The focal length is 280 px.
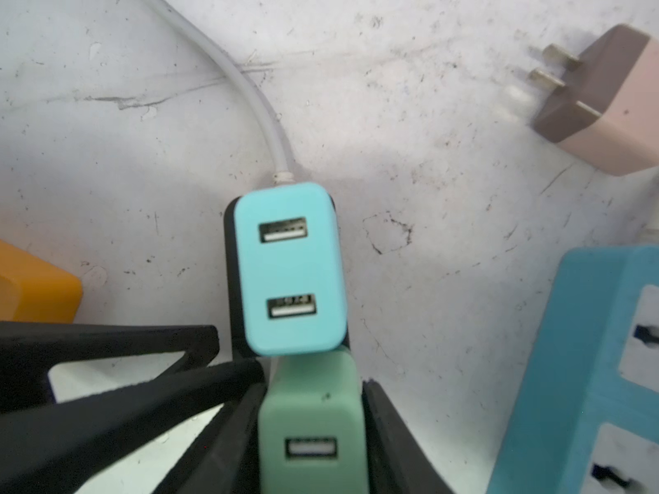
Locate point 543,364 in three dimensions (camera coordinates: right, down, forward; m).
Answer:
(0.093, 0.048, 0.131)

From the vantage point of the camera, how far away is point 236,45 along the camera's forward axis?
15.3 centimetres

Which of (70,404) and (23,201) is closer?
(70,404)

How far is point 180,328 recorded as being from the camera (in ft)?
0.40

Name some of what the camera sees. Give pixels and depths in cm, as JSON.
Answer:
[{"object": "loose pink-brown plug", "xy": [632, 107], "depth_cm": 11.7}, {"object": "blue socket strip", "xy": [618, 378], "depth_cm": 10.9}, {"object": "green plug", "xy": [312, 411], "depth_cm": 6.6}]

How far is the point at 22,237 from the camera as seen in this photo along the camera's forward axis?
15.2 centimetres

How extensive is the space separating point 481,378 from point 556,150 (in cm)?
11.1

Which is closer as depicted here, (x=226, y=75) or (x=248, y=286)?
(x=248, y=286)

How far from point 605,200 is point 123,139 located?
0.26m

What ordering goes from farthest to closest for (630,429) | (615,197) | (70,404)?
(615,197), (630,429), (70,404)

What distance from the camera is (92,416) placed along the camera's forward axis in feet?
0.20

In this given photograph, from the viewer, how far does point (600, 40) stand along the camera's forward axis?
127 millimetres

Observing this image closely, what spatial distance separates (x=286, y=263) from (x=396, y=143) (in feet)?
0.35

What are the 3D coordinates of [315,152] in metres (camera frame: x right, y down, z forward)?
(-0.008, -0.048, 0.148)

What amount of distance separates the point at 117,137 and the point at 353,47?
0.14 metres

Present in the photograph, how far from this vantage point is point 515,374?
13.9cm

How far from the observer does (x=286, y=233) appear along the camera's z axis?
70 mm

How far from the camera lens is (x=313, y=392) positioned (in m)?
0.07
